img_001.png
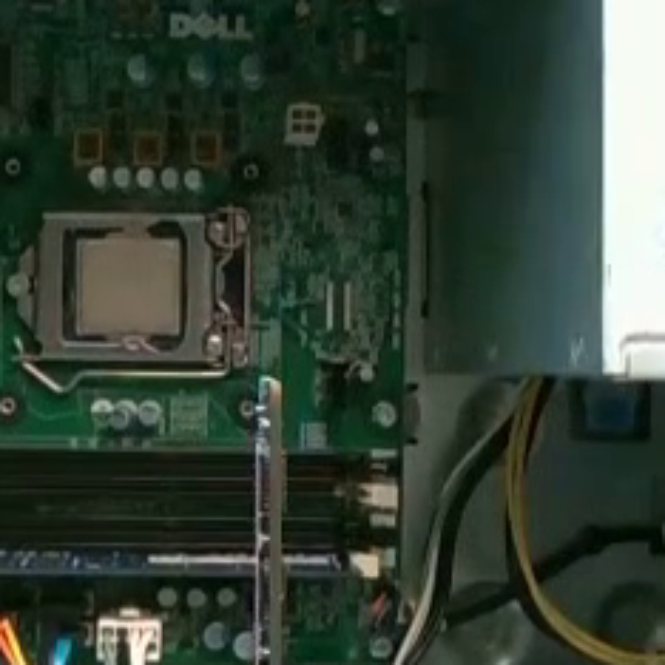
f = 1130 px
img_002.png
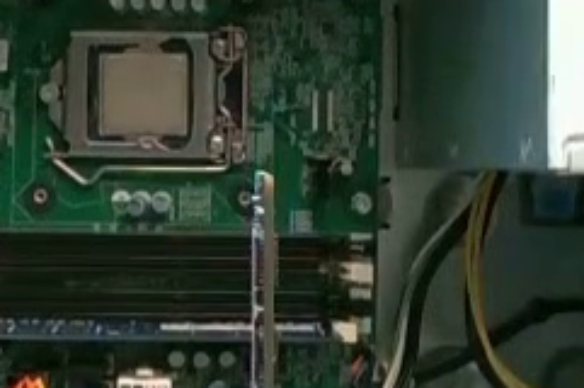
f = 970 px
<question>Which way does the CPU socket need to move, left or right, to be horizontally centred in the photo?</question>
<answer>right</answer>
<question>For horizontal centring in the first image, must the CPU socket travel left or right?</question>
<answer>right</answer>
